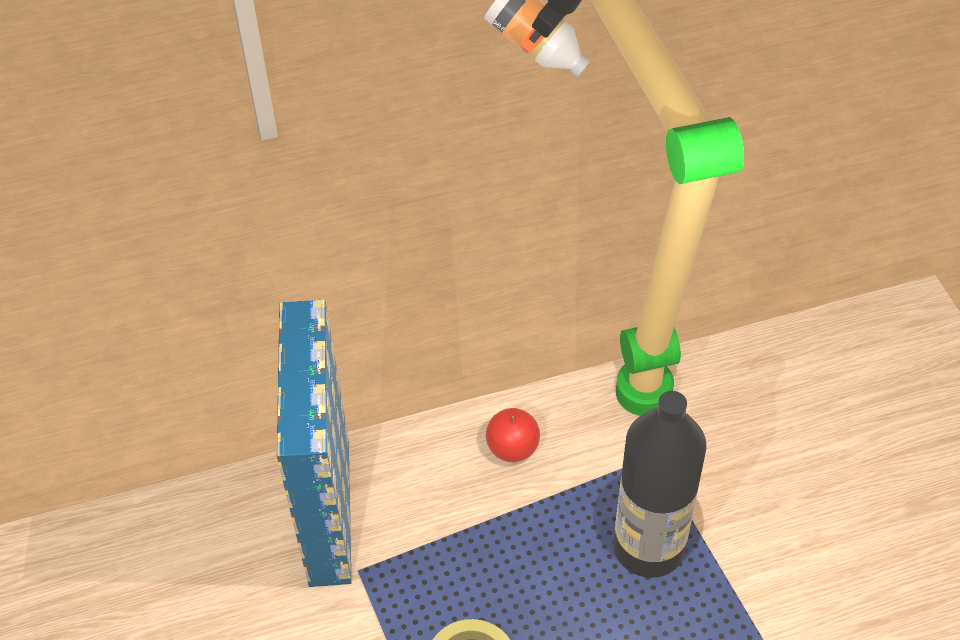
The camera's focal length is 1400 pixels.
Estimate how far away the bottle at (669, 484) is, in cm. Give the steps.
True size: about 8.4 cm
Edge pixels: (621, 479), (697, 488)
Size in the image = sqrt((697 - 621)^2 + (488 - 479)^2) = 77 px
Depth = focal length * true size / size in the image = 1400 * 8.4 / 77 = 152.7 cm
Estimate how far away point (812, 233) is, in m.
3.153
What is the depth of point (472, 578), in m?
1.697
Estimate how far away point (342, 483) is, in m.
1.658
